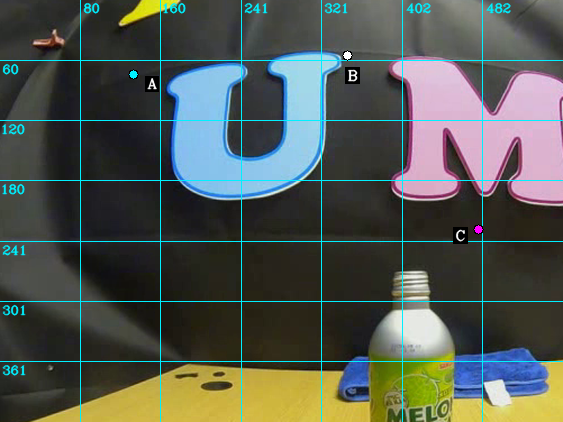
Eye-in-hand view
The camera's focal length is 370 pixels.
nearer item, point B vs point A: point B
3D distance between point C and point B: 462 millimetres
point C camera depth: 572 millimetres
